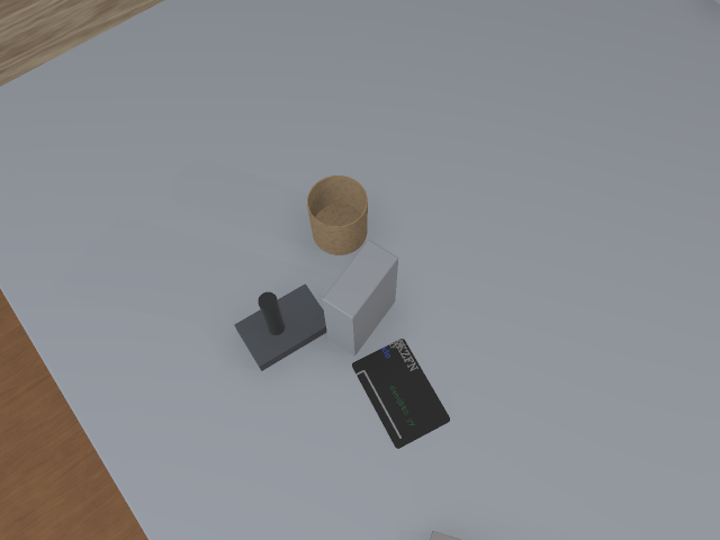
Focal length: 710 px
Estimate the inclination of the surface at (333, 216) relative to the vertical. 90°
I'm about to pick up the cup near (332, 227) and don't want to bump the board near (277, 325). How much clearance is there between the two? 4 centimetres
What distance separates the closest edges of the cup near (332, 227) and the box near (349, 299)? 4 centimetres
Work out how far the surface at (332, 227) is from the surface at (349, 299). 10 centimetres
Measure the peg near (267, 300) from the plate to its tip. 6 centimetres
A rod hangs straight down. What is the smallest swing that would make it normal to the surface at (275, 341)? 1°
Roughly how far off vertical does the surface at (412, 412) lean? 90°
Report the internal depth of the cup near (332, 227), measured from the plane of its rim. 5 centimetres
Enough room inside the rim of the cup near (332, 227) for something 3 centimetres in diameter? yes
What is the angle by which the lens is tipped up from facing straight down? 26°
